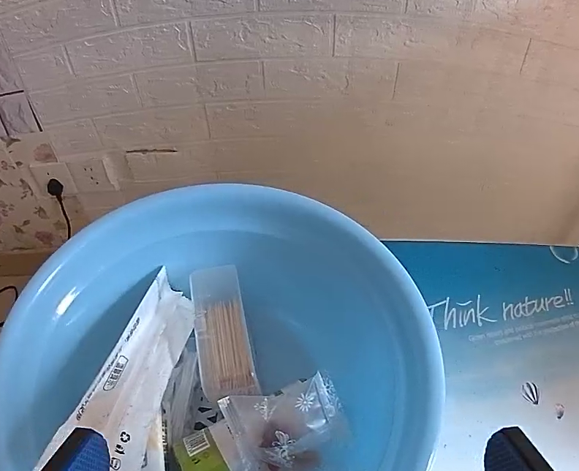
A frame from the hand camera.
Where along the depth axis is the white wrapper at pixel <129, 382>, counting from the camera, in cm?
~23.2 cm
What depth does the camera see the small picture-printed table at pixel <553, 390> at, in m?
~0.291 m
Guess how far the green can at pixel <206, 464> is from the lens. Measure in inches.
~8.8 in
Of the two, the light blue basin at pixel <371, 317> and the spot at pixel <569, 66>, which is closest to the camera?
the light blue basin at pixel <371, 317>
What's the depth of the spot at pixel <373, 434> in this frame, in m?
~0.229 m
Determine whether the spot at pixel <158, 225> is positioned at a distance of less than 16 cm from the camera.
no
